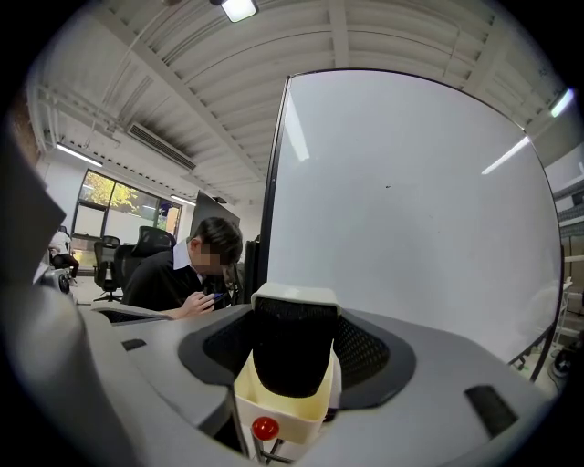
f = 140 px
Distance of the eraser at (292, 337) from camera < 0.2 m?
Yes.
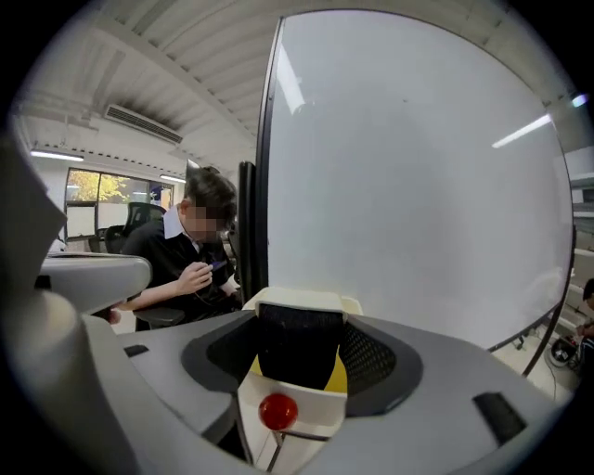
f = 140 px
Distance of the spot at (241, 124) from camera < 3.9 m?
Yes.
